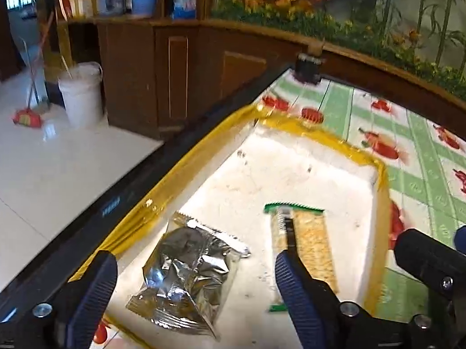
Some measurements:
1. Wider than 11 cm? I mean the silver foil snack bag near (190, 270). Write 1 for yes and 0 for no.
0
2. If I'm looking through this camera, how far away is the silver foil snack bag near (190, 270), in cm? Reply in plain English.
It's roughly 18.5 cm from the lens.
